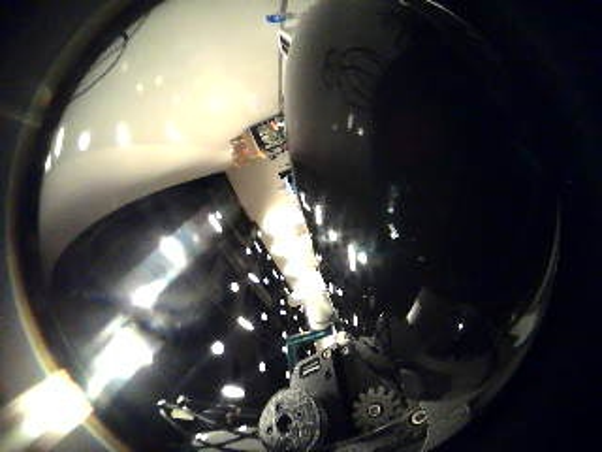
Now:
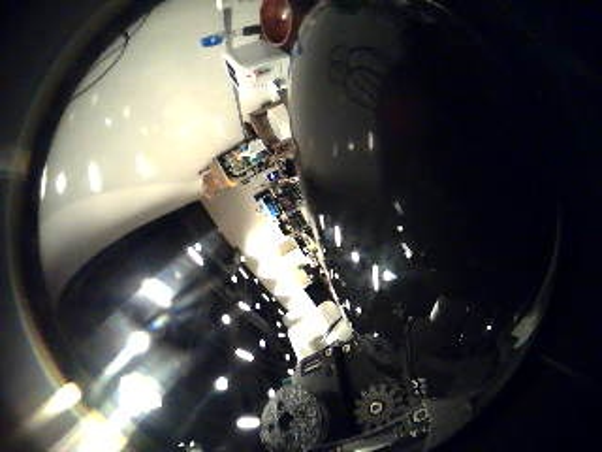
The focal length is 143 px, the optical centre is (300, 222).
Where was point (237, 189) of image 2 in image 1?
[266, 162]
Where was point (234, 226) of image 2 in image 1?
[255, 201]
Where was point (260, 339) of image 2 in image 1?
[262, 313]
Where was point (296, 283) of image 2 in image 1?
[306, 265]
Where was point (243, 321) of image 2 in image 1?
[250, 292]
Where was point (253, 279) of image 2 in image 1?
[266, 254]
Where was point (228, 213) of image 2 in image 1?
[253, 186]
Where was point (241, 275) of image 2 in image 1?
[255, 249]
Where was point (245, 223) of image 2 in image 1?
[267, 198]
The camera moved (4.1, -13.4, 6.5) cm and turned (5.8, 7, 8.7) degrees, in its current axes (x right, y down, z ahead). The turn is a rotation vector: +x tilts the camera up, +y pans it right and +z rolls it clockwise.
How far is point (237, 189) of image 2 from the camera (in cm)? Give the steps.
Same point in image 1: (266, 162)
Lens distortion: small
With the camera's turn undone = (266, 162) rotated by (-5.8, -7, -8.7) degrees = (241, 183)
Parallax in y = 183 - 189 = -6 px, too small to triangulate
Depth by eye ≈ 492.6 cm
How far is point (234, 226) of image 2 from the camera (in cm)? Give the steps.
Same point in image 1: (255, 201)
Lens distortion: small
With the camera's turn undone = (255, 201) rotated by (-5.8, -7, -8.7) degrees = (234, 224)
Parallax in y = 224 - 226 = -2 px, too small to triangulate
Depth by eye ≈ 534.4 cm
